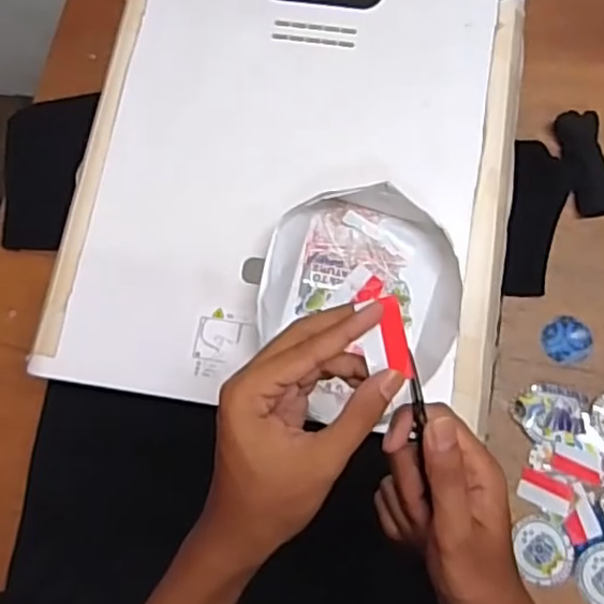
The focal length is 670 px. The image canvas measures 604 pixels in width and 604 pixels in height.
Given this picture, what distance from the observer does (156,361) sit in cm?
59.5

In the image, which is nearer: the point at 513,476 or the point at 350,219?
the point at 350,219

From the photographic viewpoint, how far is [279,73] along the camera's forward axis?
0.643 metres

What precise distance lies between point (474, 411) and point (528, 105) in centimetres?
43.1

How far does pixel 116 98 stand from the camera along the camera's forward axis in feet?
2.134

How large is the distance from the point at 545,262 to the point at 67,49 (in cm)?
66.7

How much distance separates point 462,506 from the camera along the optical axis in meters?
0.390

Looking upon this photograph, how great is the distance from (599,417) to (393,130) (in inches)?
14.88

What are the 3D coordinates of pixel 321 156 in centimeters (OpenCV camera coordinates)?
(1.9, -14.1, 62.8)

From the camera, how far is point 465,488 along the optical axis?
0.393m

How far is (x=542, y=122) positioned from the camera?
793 mm

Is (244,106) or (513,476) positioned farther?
(513,476)

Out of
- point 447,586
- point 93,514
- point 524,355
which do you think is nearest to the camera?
point 447,586

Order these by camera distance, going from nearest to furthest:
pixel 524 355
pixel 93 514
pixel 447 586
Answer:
pixel 447 586 < pixel 93 514 < pixel 524 355

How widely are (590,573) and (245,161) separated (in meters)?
0.530

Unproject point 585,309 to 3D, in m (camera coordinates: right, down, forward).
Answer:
(0.321, 0.005, 0.757)

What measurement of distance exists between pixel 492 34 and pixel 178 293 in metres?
0.391

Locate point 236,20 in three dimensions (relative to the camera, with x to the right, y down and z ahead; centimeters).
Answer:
(-6.6, -28.6, 65.4)

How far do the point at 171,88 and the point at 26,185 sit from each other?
278mm

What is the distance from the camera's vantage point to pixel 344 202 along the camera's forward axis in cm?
60.2

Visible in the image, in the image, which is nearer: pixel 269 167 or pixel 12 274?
pixel 269 167

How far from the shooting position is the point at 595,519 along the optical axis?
705 mm

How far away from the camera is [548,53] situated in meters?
0.823
